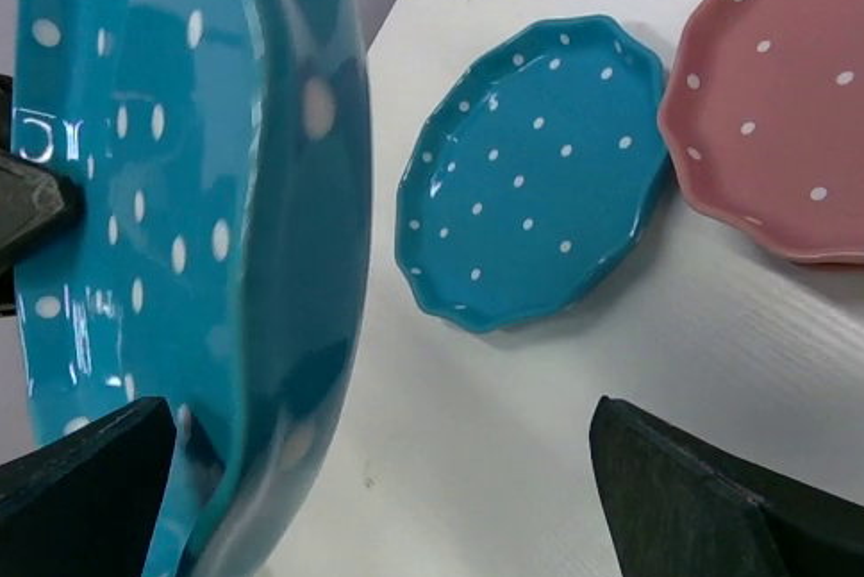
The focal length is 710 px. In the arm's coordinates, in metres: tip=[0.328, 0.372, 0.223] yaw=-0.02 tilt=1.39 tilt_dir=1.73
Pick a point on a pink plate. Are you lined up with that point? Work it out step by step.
Pink plate: at (830, 84)
Where the gripper would land if lowered straight down: (766, 527)
Offset right in the image ≈ 0.076 m
Offset up in the image ≈ 0.163 m
Image right, in the arm's axes = (cos(yaw), sin(yaw)) = (cos(-0.02), sin(-0.02)) = (1.000, -0.020)
Image up, in the arm's axes = (-sin(yaw), cos(yaw)) = (0.020, 1.000)
Move = offset right × image right + offset up × image up = 0.076 × (1.000, -0.020) + 0.163 × (0.020, 1.000) = (0.079, 0.161) m
Goal = tip + move = (0.328, 0.372) + (0.079, 0.161) = (0.407, 0.533) m
Distance to move = √(0.079² + 0.161²) = 0.179 m
Lined up (within 0.02 m)? 0.179 ≥ 0.02, so no
